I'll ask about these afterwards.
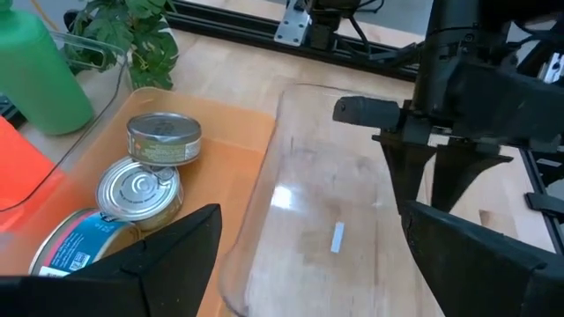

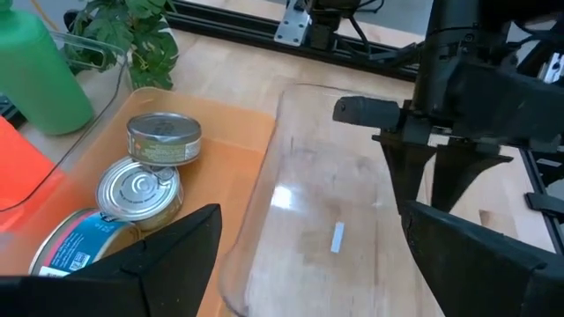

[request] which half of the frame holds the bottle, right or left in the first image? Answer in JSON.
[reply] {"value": "left"}
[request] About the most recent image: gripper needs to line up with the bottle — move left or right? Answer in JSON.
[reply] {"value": "left"}
